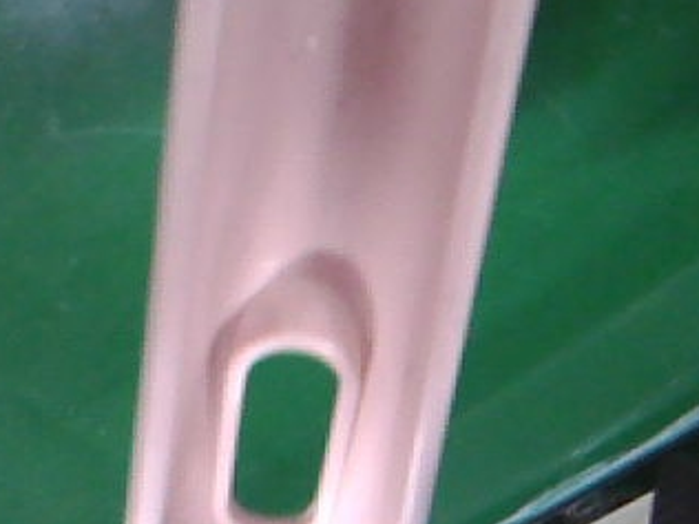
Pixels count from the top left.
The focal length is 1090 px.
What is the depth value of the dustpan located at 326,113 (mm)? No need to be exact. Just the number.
136

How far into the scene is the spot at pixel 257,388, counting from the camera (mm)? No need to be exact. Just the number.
224

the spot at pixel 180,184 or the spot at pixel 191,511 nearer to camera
spot at pixel 191,511

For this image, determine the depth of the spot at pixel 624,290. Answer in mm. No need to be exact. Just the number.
207

